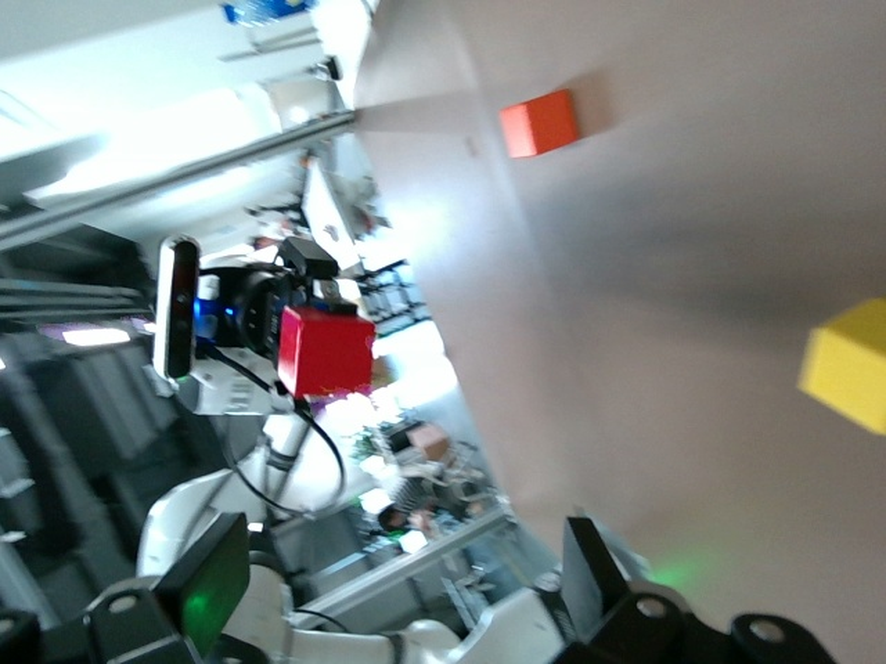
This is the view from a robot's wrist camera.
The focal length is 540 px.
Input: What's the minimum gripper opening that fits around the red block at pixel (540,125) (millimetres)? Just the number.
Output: 47
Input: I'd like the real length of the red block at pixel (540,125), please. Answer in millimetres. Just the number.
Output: 67
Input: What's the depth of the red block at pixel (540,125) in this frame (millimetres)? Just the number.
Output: 495
